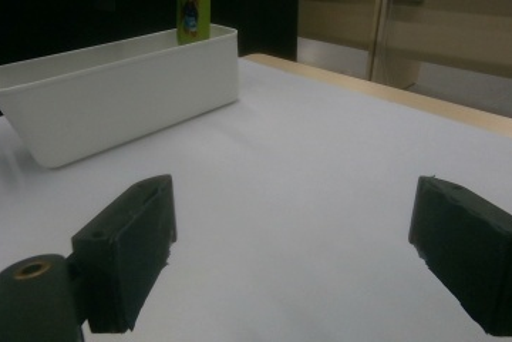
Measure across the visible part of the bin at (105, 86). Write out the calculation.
True span ≈ 26.4 cm
Opposite edges: (11, 122), (237, 41)
Apparent span = √((237 - 11)² + (122 - 41)²) = 240 px
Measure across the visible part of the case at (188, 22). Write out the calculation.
True span ≈ 4.4 cm
Opposite edges: (177, 22), (209, 22)
Apparent span = 209 - 177 = 32 px
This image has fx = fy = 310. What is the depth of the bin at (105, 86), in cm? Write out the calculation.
Depth = focal length · true span / apparent span = 310 · 26.4 / 240 = 34.1 cm
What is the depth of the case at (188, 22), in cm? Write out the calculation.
Depth = focal length · true span / apparent span = 310 · 4.4 / 32 = 42.6 cm
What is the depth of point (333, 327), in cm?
18.6
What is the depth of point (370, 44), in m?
1.744
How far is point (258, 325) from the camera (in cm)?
19.0
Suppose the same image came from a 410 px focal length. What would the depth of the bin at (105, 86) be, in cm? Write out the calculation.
Depth = focal length · true span / apparent span = 410 · 26.4 / 240 = 45.1 cm
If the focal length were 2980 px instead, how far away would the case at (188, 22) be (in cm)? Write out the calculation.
Depth = focal length · true span / apparent span = 2980 · 4.4 / 32 = 409.8 cm
